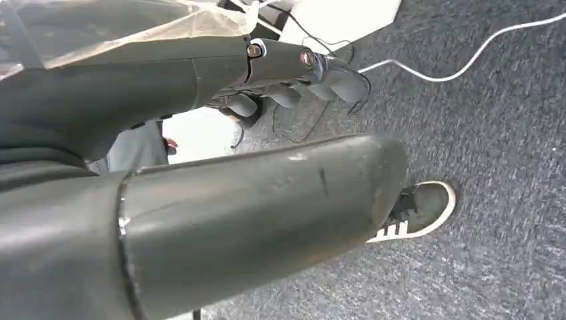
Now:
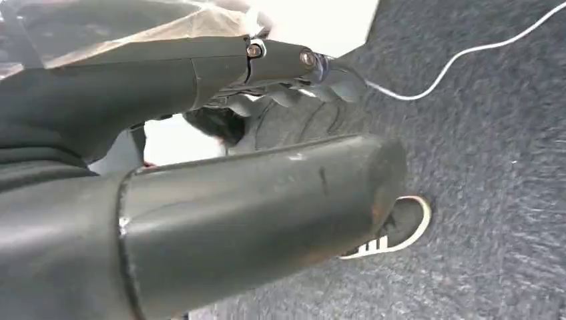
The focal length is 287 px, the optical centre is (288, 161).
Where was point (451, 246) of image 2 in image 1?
[476, 235]
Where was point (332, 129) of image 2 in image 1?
[353, 111]
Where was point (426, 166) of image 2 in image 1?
[453, 151]
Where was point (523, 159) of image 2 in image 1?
[563, 146]
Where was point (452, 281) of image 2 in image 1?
[475, 270]
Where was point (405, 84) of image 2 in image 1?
[435, 65]
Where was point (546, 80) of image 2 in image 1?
out of view
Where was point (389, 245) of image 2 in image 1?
[409, 230]
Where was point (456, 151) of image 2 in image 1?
[488, 137]
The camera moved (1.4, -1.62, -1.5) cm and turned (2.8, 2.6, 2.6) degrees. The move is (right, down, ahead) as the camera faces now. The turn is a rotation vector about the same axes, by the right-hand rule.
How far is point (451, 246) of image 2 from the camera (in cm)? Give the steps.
Match in image 1: (476, 235)
Lens distortion: small
With the camera's turn undone = (476, 235) rotated by (-2.8, -2.6, -2.6) degrees = (464, 240)
Shift in x = 464 - 451 = 13 px
Pixels from centre = 464 - 288 = 176 px
Depth = (focal length · move right - pixels from centre · move ahead) / shift = (287 · 1.4 - 176 · (-1.5)) / 13 = (401.8 - (-264)) / 13 = 665.8 / 13 = 51.2 cm
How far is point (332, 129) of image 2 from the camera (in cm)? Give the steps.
Match in image 1: (353, 111)
Lens distortion: small
With the camera's turn undone = (353, 111) rotated by (-2.8, -2.6, -2.6) degrees = (337, 123)
Shift in y = 123 - 129 = -6 px, too small to triangulate
Depth by eye ≈ 85.0 cm
